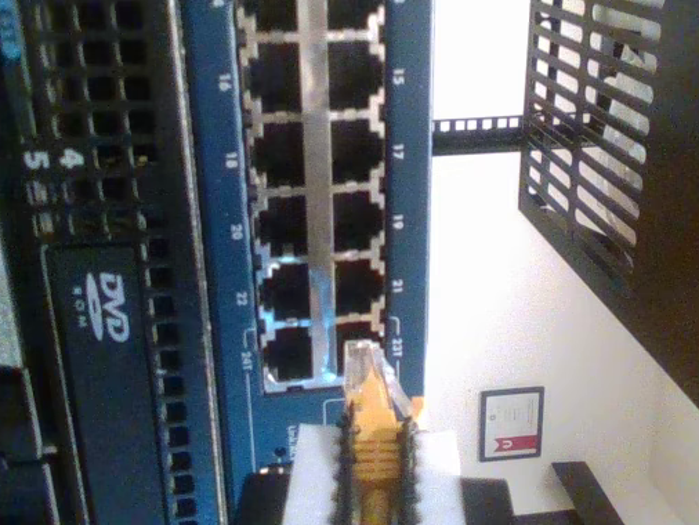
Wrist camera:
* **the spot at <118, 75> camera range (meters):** 0.138
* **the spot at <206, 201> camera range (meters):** 0.158
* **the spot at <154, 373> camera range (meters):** 0.159
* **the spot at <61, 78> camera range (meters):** 0.136
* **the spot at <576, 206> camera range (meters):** 0.513
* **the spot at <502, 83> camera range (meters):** 2.808
